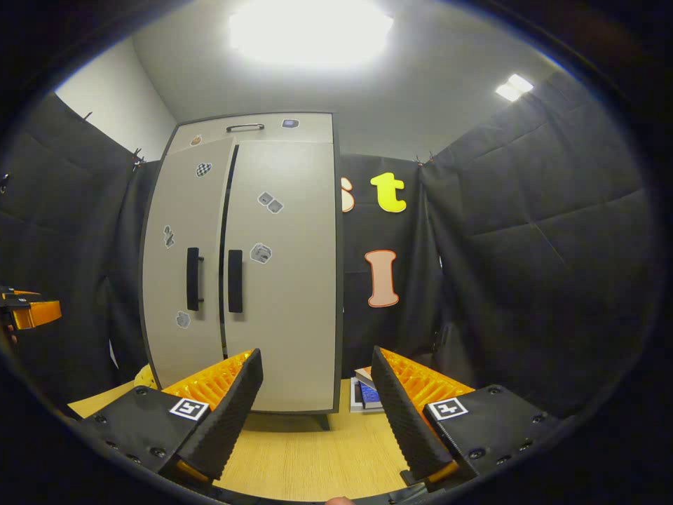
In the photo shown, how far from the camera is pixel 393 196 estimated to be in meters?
1.212

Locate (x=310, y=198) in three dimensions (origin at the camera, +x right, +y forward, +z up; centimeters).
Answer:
(-5.6, 47.8, 13.6)

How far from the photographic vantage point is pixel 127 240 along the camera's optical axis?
0.819m

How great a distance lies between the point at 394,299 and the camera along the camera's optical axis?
1.097 metres

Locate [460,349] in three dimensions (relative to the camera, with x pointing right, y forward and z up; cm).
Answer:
(59.8, 85.5, -51.1)

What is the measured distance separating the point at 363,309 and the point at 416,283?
0.320 meters

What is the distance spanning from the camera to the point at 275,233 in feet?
1.427

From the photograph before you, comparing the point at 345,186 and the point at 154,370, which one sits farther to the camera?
the point at 345,186

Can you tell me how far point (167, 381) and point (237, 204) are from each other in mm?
543

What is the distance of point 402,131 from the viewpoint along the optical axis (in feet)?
4.816

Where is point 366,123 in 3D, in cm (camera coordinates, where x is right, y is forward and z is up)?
(24.8, 140.6, 108.9)

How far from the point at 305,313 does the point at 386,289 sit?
0.731 metres

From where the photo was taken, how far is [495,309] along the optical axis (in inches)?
26.56

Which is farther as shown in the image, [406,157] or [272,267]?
[406,157]

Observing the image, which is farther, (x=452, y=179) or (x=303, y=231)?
(x=452, y=179)

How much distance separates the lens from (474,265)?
32.22 inches

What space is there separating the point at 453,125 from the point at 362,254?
5.032ft

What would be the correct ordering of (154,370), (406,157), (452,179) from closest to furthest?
(154,370), (452,179), (406,157)

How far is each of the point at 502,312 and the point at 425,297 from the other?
47.7cm

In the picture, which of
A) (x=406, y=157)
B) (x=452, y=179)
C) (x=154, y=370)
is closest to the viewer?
(x=154, y=370)

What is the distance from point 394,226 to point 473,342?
774mm

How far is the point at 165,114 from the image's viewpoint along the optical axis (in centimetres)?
161.8

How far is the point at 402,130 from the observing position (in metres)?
1.491
